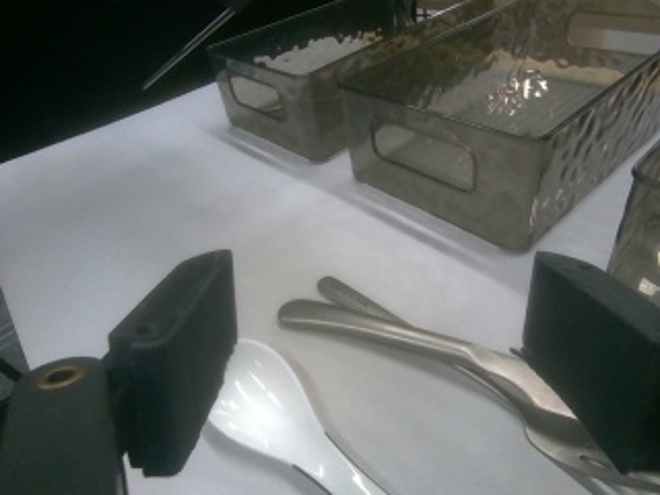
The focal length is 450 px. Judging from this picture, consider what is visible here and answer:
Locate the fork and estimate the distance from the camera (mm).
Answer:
(357, 300), 257 mm

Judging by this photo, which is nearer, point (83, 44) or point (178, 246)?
point (178, 246)

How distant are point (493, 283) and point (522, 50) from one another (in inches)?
12.00

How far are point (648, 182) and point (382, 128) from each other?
0.521ft

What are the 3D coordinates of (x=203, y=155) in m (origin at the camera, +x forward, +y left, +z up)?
(0.428, 0.120, 0.087)

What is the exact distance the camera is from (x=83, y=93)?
1.035 m

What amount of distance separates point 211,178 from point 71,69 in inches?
33.22

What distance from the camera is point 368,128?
306mm

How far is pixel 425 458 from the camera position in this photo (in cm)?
18.5

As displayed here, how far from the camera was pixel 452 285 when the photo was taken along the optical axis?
25.5 centimetres

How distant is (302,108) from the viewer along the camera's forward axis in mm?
352

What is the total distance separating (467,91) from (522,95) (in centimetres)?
5.8

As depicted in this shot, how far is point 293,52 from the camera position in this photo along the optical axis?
492 mm

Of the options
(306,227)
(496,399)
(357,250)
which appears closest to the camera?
(496,399)

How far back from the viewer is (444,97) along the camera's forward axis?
392 millimetres

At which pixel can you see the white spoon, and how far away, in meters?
[265, 407], 0.210 meters

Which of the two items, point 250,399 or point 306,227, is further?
point 306,227

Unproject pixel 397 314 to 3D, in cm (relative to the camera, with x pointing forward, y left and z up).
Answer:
(24.6, -3.7, -3.7)

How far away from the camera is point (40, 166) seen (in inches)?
18.26
